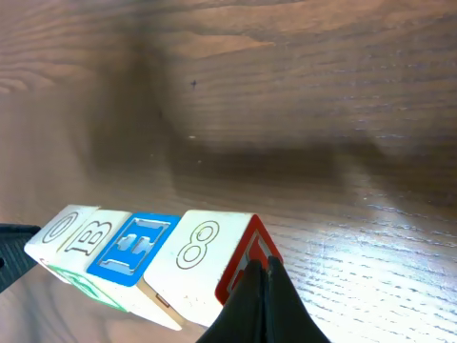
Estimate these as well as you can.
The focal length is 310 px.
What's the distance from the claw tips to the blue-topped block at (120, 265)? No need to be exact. 5 cm
